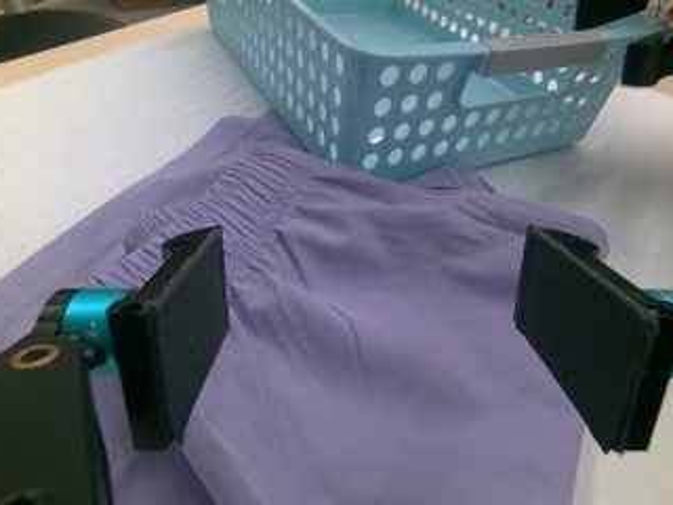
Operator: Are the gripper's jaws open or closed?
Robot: The gripper's jaws are open.
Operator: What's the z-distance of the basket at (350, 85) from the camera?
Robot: 8.2in
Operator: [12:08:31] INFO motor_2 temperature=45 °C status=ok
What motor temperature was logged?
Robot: 45 °C
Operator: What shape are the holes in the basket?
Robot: The holes in the basket are round.
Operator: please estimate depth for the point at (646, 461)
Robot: 6.5in
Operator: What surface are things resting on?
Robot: A white tabletop
